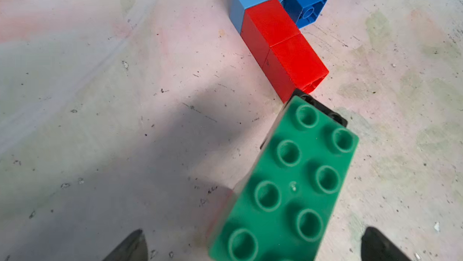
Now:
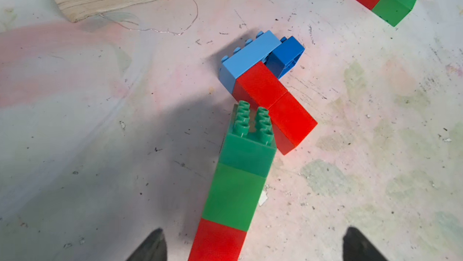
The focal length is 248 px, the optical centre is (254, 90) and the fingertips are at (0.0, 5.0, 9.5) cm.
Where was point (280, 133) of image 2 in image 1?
[289, 74]
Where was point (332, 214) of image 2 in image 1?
[358, 164]
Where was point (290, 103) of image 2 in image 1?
[299, 43]
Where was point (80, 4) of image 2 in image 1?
out of view
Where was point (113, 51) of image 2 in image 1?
out of view
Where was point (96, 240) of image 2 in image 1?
[97, 181]
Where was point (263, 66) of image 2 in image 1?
[277, 4]
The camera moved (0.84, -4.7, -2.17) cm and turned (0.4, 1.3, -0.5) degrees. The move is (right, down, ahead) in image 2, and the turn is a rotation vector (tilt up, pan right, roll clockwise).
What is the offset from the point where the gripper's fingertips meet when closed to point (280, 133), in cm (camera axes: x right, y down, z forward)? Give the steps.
Same point in image 1: (289, 74)
Lens distortion: small
Without the rotation = (289, 74) rotated by (-0.4, -1.3, 0.5) degrees = (283, 76)
Disparity in y = 76 − 133 = -57 px
Pixels from centre = 76 − 90 = -14 px
Depth = (focal length × move down − pixels from centre × move ahead) ÷ disparity = (248 × (-4.7) − (-14) × (-2.17)) ÷ (-57) = (-1165.6 − 30.38) ÷ (-57) = -1195.98 ÷ (-57) = 21.0 cm
Right of the camera ≈ 2.3 cm
Down from the camera ≈ 3.4 cm
From the fingertips = (right, down, depth) − fingertips = (2.3, 3.4, 21.0) − (0.0, 5.0, 9.5) = (2.3, -1.6, 11.5) cm
Between the fingers? no
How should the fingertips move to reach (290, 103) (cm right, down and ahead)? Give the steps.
Same point in image 1: (299, 43)
Lens distortion: small
Without the rotation = (299, 43) rotated by (-0.4, -1.3, 0.5) degrees = (294, 45)
Disparity in y = 45 − 103 = -58 px
Pixels from centre = 45 − 90 = -45 px
Depth = (focal length × move down − pixels from centre × move ahead) ÷ disparity = (248 × (-4.7) − (-45) × (-2.17)) ÷ (-58) = (-1165.6 − 97.65) ÷ (-58) = -1263.25 ÷ (-58) = 21.8 cm
Right of the camera = (x − centre x) × depth ÷ focal length = (290 − 254) × 21.8 ÷ 248 = 3.2 cm
Down from the camera = (y − centre y) × depth ÷ focal length = (103 − 90) × 21.8 ÷ 248 = 1.1 cm
From the fingertips = (right, down, depth) − fingertips = (3.2, 1.1, 21.8) − (0.0, 5.0, 9.5) = (3.2, -3.9, 12.3) cm
Between the fingers? no
